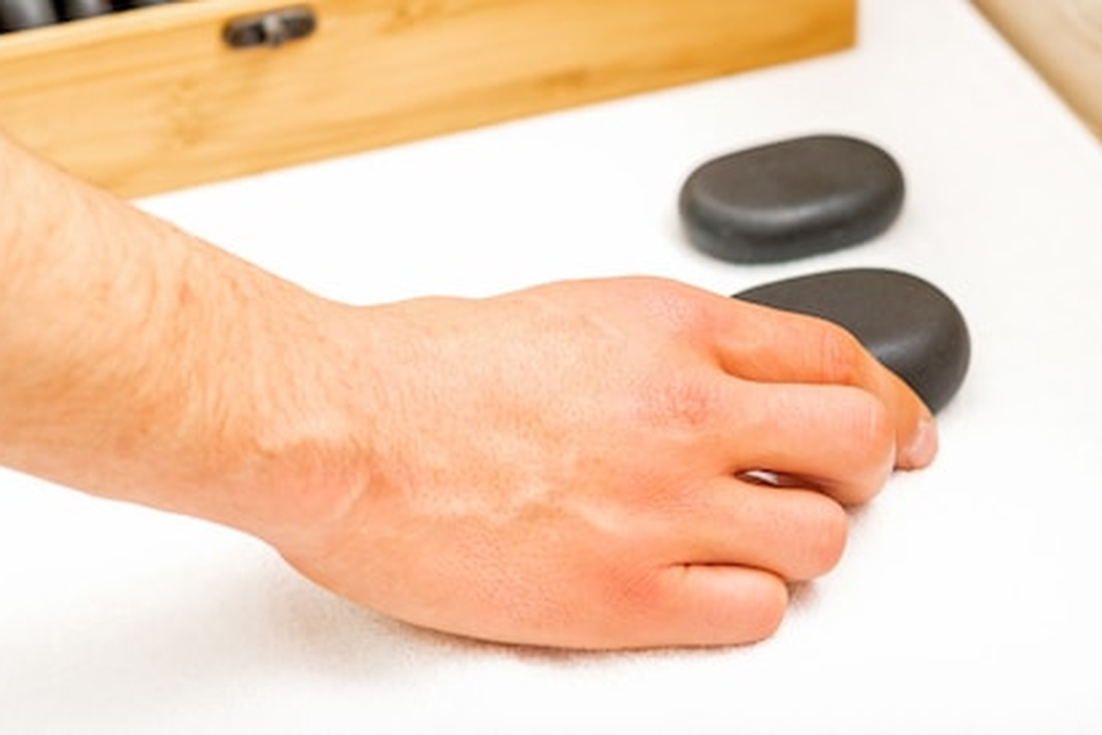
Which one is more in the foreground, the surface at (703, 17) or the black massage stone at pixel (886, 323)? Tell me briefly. Going with the black massage stone at pixel (886, 323).
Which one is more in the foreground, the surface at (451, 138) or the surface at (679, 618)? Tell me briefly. Going with the surface at (679, 618).
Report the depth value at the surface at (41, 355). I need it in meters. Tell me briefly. 0.427 m.
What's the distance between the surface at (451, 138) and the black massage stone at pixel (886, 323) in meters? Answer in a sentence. It comes to 0.172 m.
